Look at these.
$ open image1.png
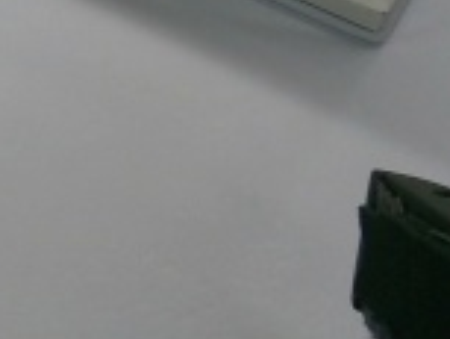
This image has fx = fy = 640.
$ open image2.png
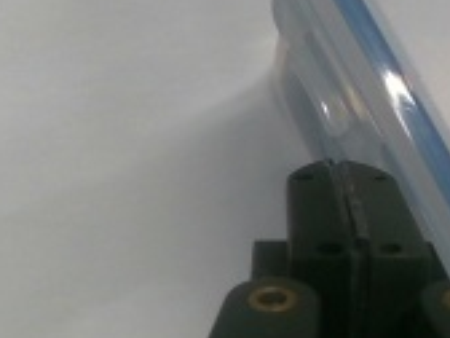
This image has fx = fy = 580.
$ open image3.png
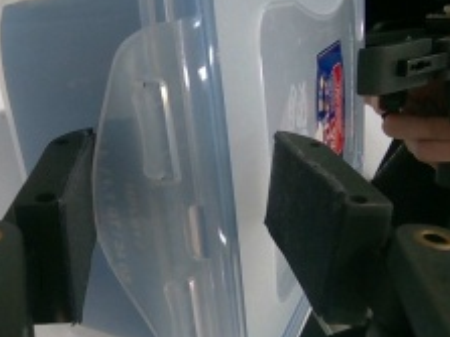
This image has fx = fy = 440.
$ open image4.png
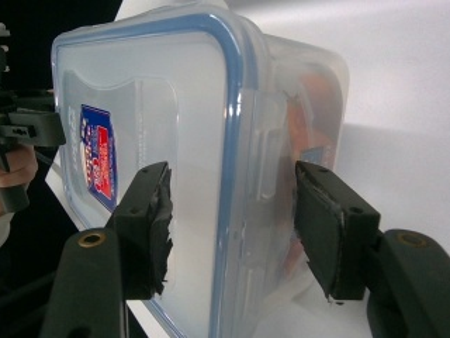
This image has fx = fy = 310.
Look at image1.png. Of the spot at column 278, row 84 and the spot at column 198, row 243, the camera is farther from the spot at column 278, row 84.
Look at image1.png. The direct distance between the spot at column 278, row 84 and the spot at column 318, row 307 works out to 90 millimetres.
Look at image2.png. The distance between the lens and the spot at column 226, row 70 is 173 millimetres.
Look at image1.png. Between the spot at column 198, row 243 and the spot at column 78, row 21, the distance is 108 millimetres.
